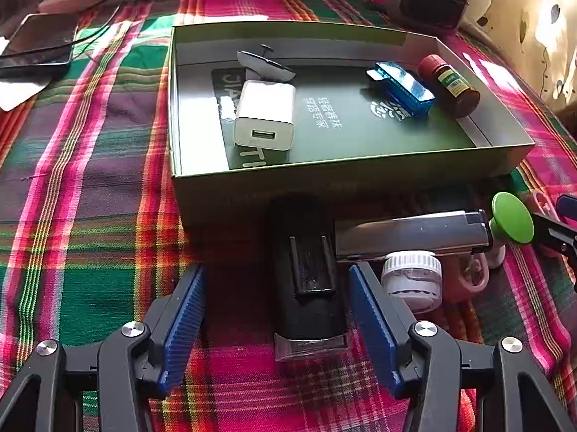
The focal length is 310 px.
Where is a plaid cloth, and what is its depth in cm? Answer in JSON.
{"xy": [35, 232], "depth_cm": 12.6}
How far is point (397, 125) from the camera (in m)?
0.205
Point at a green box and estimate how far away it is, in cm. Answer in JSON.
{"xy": [356, 146], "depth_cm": 18.6}
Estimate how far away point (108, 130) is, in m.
0.175
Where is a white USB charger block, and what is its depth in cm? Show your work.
Position in the image: (264, 116)
Edge pixels: (236, 111), (292, 118)
Apparent size = √((292 − 236)² + (118 − 111)²) = 56 px
Real size ≈ 3.0 cm
Depth = focal length × real size ÷ apparent size = 310 × 3.0 ÷ 56 = 16.6 cm
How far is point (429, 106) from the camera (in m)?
0.214
